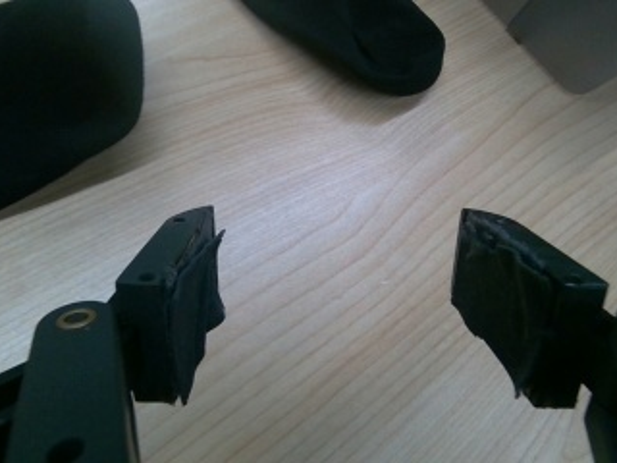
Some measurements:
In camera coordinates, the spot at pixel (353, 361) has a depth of sixteen centimetres.
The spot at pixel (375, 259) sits seventeen centimetres from the camera.
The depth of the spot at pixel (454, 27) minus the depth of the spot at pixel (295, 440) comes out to nine centimetres.
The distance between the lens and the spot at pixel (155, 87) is eighteen centimetres.
